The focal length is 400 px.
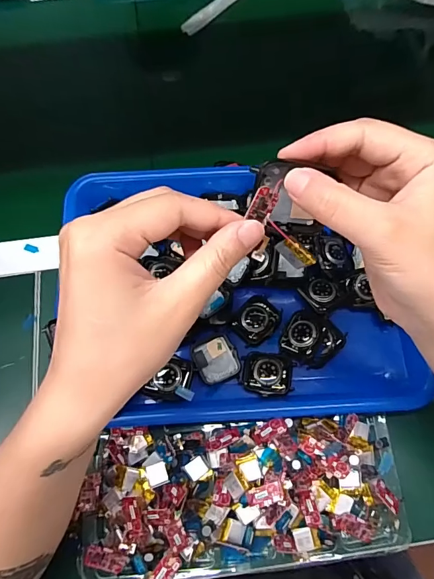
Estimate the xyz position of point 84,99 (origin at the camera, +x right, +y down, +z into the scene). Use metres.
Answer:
(-0.309, -0.444, 1.003)

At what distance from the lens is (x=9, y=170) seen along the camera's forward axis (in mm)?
904

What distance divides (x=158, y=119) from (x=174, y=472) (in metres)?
1.007

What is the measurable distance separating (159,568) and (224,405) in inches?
5.29

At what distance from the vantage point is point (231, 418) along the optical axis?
34.8 centimetres

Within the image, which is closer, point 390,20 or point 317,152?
point 317,152

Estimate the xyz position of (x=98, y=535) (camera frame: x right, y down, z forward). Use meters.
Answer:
(-0.098, 0.204, 0.327)

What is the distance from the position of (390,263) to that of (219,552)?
0.269 meters

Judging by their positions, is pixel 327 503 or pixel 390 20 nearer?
pixel 327 503

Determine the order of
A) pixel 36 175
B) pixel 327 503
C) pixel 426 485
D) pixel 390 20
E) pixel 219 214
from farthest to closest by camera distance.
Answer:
pixel 36 175
pixel 390 20
pixel 426 485
pixel 327 503
pixel 219 214

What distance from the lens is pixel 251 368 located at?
0.351 metres

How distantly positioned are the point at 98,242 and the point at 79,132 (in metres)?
0.968

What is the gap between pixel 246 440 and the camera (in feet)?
1.074

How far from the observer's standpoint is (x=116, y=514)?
31.6 cm

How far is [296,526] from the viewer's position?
1.032 feet

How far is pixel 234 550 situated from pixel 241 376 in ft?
0.458

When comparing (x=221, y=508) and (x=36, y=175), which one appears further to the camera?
(x=36, y=175)

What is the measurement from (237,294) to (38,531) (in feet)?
0.779

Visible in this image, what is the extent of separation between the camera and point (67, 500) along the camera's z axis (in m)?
0.258

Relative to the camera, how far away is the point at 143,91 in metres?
1.075

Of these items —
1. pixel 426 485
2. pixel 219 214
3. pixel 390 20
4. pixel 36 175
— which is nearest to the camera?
pixel 219 214

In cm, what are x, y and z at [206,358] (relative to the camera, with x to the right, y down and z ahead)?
(-0.9, 6.3, 36.1)

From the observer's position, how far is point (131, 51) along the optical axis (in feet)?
3.331
